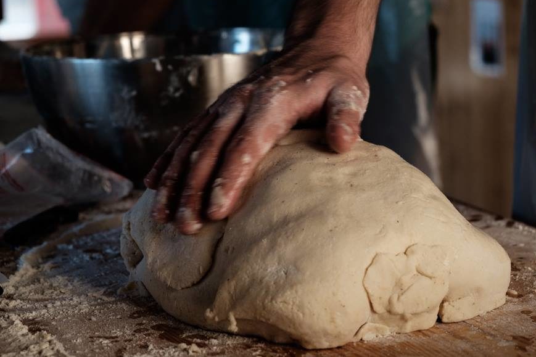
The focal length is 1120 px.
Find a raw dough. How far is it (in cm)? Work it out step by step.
Position in the image: (323, 251)
Endpoints: (124, 257), (503, 251)
Apparent size = √((503 - 124)² + (257 - 251)²) = 379 px
True size ≈ 34.0 cm
Depth = focal length × true size / apparent size = 1120 × 34.0 / 379 = 100.5 cm
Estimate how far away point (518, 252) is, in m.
1.173
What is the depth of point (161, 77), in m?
1.345
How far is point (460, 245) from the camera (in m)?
1.013
